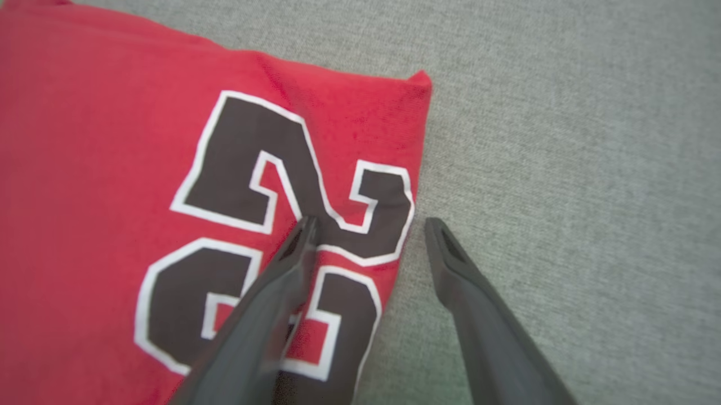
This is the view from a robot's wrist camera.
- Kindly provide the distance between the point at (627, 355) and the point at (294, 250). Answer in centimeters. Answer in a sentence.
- The distance from the point at (627, 355) to the point at (294, 250) is 11.9 cm.
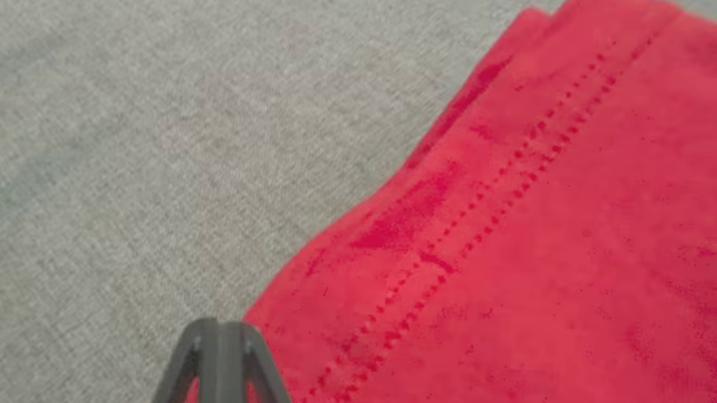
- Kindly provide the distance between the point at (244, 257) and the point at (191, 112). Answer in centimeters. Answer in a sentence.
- The distance from the point at (244, 257) to the point at (191, 112) is 5.2 cm.
